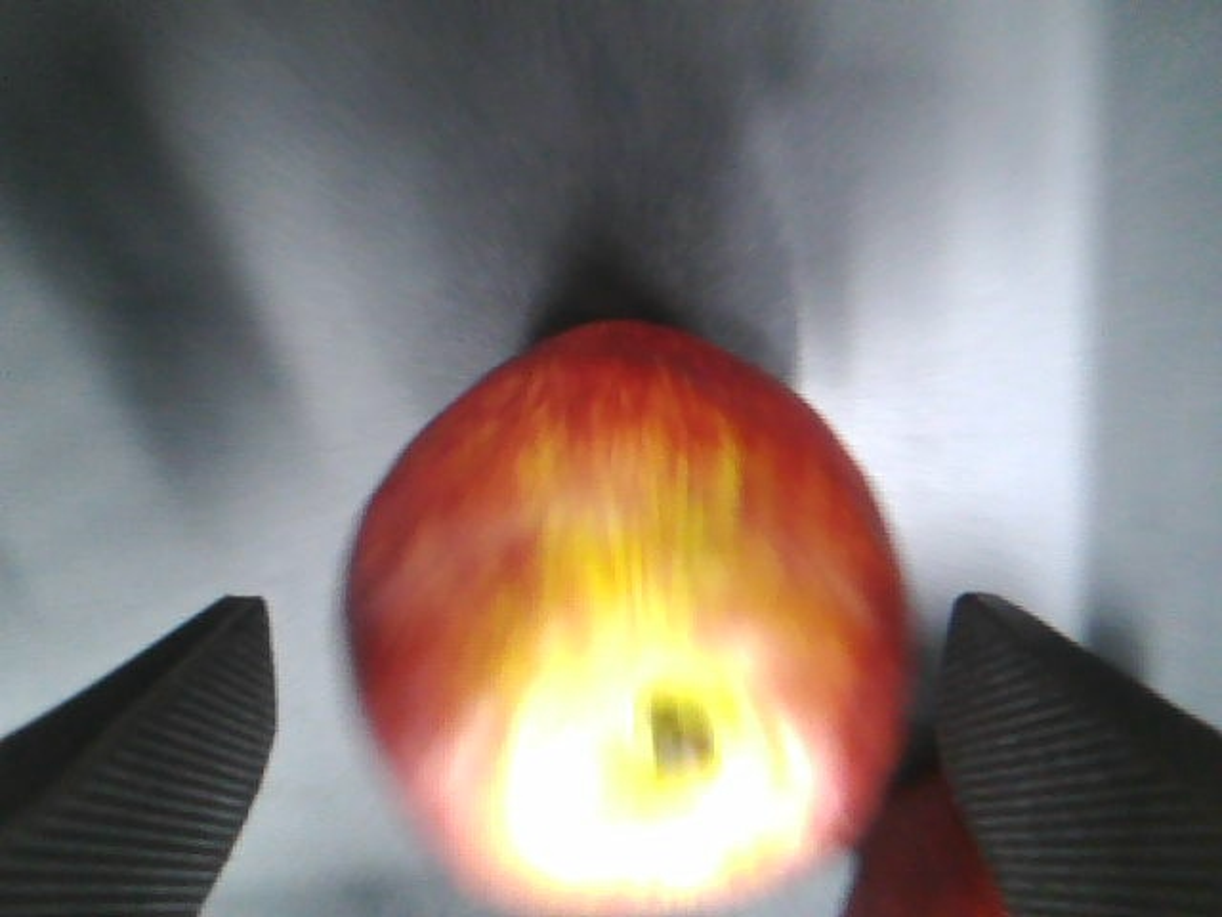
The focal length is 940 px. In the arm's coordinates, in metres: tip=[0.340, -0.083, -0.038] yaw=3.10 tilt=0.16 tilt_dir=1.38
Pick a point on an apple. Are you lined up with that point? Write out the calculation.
Apple: pixel (632, 575)
Where the gripper would land: (610, 669)
Error right in the image ≈ 0.001 m
Error up in the image ≈ 0.025 m
Image right, in the arm's axes = (cos(yaw), sin(yaw)) = (cos(3.10), sin(3.10)) = (-0.999, 0.042)
Image up, in the arm's axes = (-sin(yaw), cos(yaw)) = (-0.042, -0.999)
Move = error right · image right + error up · image up = 0.001 · (-0.999, 0.042) + 0.025 · (-0.042, -0.999) = (-0.002, -0.025) m
Target = tip + move = (0.340, -0.083) + (-0.002, -0.025) = (0.338, -0.108) m
Distance to move = √((-0.002)² + (-0.025)²) = 0.025 m
Lined up (within 0.02 m)? 0.025 ≥ 0.02, so no
